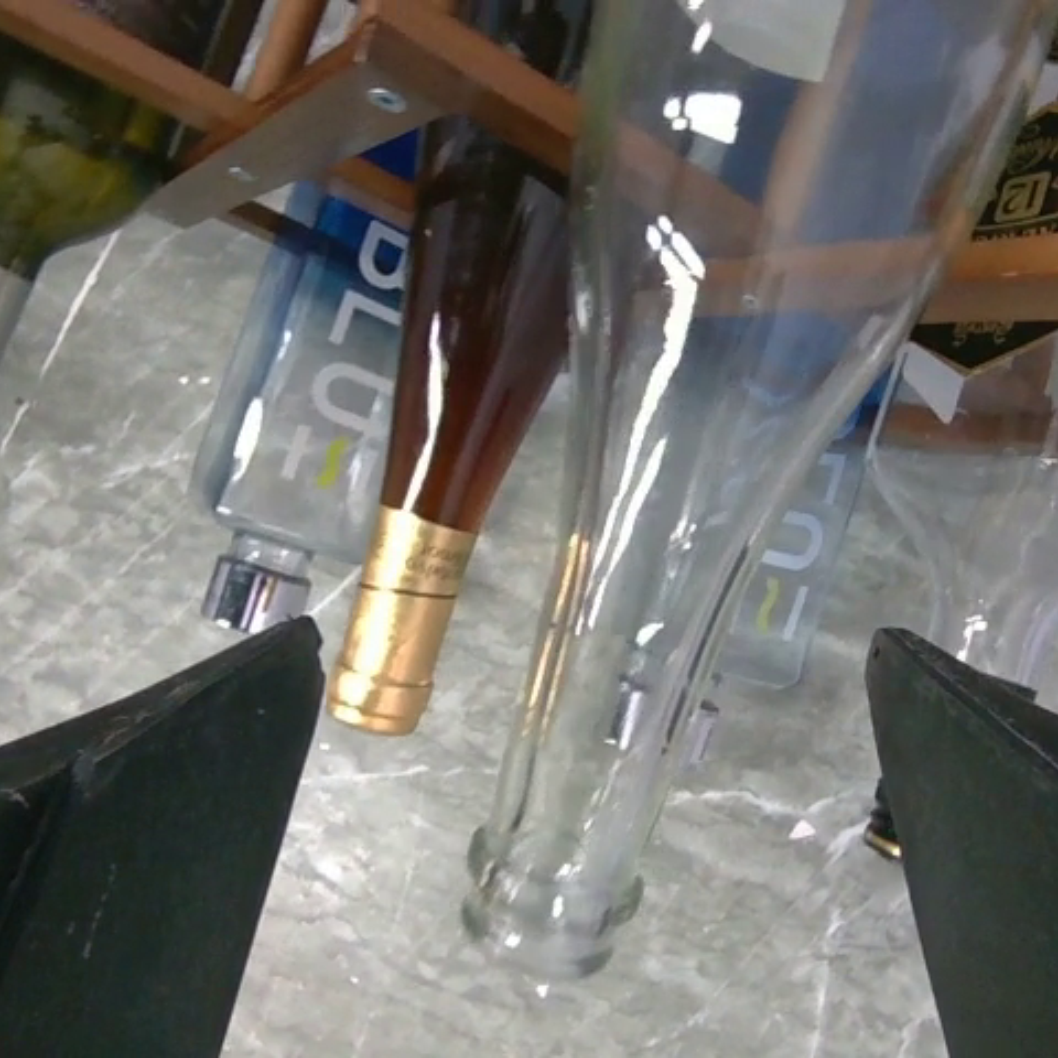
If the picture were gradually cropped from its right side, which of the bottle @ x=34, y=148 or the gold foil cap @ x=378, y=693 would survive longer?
The bottle

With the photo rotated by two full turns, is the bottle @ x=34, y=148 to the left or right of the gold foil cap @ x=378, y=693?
Left

